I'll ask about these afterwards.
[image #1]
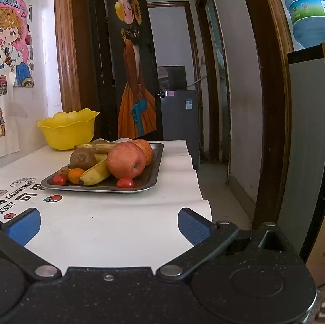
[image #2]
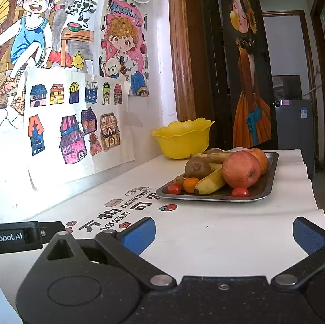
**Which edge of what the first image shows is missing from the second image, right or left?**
right

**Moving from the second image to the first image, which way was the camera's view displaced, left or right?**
right

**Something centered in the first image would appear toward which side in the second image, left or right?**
right

